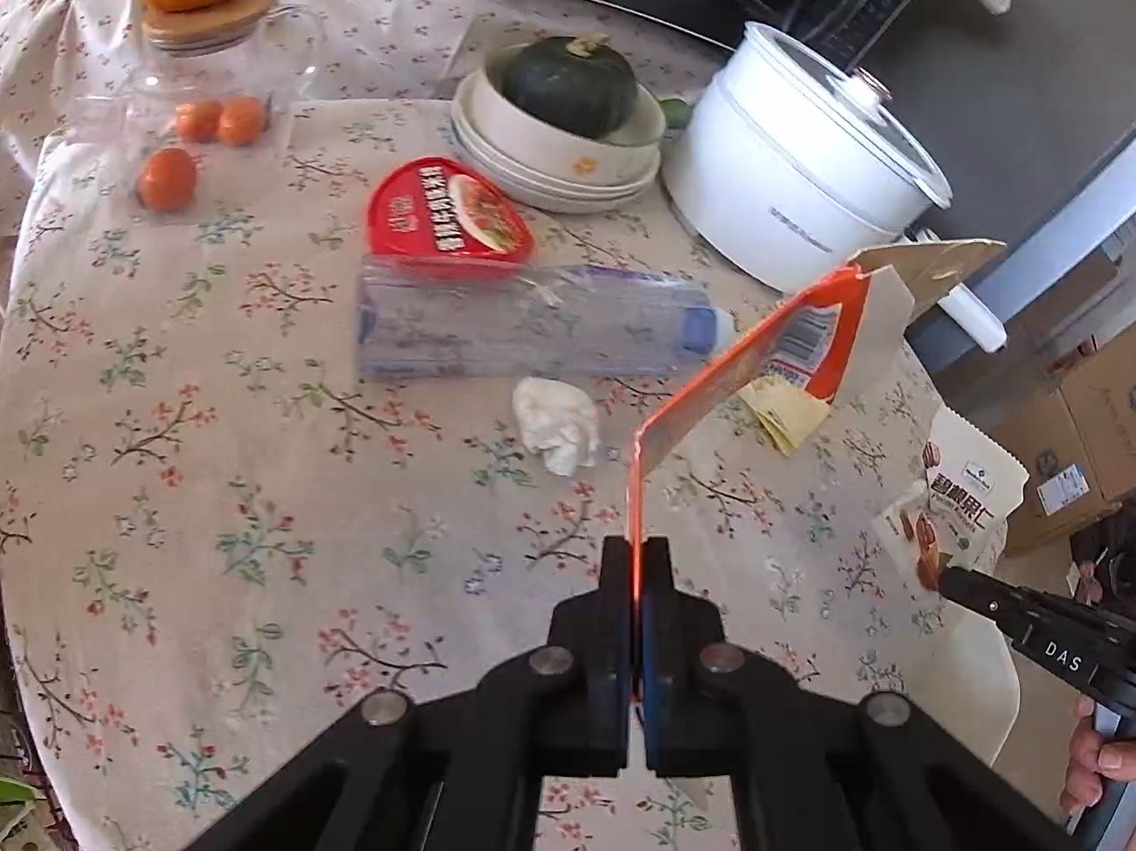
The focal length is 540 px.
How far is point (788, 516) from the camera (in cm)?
34.1
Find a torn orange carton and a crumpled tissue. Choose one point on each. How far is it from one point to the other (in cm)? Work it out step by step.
Torn orange carton: pixel (744, 367), depth ≈ 13.2 cm
Crumpled tissue: pixel (557, 422), depth ≈ 26.0 cm
Difference across the image ≈ 6.6 cm
Depth difference = 26.0 - 13.2 = 12.8 cm
Total distance = sqrt(difference across the image^2 + depth difference^2) = sqrt(6.6^2 + 12.8^2) = 14.4 cm
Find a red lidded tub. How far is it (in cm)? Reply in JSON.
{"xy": [448, 213], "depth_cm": 30.0}
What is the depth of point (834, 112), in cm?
31.8
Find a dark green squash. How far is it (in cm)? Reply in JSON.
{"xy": [570, 84], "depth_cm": 31.4}
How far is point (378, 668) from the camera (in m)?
0.189
